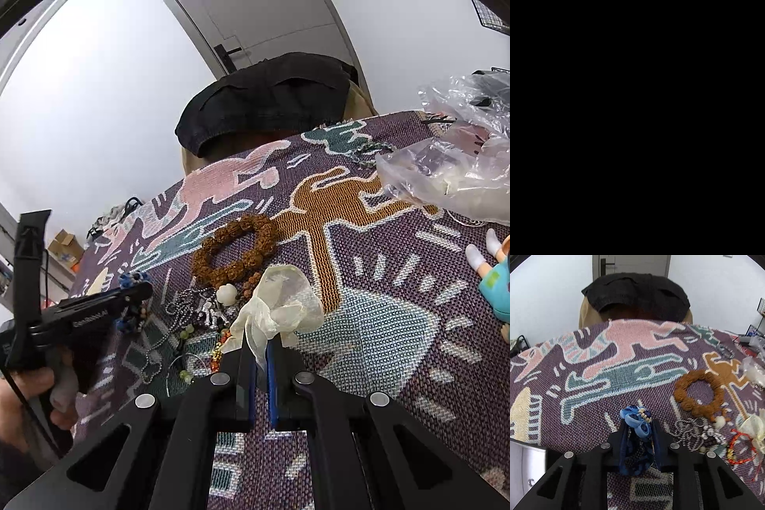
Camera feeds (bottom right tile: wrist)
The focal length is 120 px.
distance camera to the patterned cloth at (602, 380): 18.8cm.
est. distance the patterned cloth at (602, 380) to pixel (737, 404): 24.9cm.
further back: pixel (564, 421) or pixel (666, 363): Pixel (666, 363).
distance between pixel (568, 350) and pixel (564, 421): 16.8cm.
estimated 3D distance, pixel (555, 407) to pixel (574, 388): 4.5cm.
